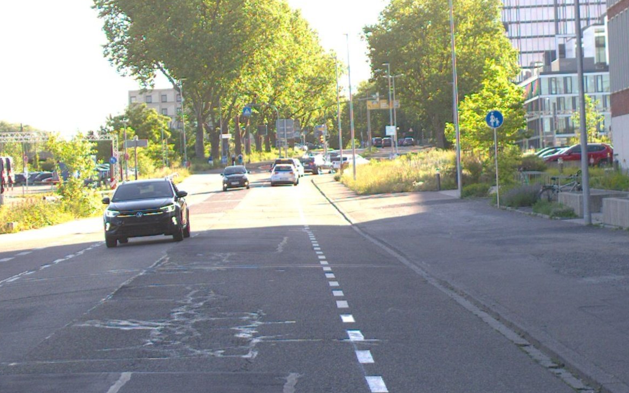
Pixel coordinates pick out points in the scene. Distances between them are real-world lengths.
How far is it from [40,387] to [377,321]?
5.88m

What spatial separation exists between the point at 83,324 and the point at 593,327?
5.34m

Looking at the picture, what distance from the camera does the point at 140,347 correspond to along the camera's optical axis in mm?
15917

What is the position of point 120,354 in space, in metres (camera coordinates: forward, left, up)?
(15.41, 1.61, -1.31)

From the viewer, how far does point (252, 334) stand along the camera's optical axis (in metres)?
17.0

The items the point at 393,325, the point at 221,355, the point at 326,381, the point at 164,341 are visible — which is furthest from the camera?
the point at 393,325

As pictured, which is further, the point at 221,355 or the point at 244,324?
the point at 244,324

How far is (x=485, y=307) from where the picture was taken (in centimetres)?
1966

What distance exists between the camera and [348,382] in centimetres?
1298

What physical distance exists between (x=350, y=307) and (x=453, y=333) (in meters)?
3.53

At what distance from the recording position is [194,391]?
12.3 meters

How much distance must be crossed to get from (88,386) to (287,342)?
12.1ft

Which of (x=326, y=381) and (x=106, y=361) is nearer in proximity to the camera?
(x=326, y=381)

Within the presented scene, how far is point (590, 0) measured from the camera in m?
43.1

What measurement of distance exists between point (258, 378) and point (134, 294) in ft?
33.2

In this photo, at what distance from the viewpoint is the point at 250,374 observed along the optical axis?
13605mm

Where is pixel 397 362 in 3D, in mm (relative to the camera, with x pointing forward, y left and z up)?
(14468, -650, -1284)

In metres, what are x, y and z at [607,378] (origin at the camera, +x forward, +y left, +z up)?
(13.21, -2.09, -1.28)

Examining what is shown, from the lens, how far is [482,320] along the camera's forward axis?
18.3 meters

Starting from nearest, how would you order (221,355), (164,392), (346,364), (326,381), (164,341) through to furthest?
1. (164,392)
2. (326,381)
3. (346,364)
4. (221,355)
5. (164,341)

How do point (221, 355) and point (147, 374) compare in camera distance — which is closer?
point (147, 374)

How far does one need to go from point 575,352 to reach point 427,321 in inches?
137

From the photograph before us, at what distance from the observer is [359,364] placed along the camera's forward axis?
1427cm
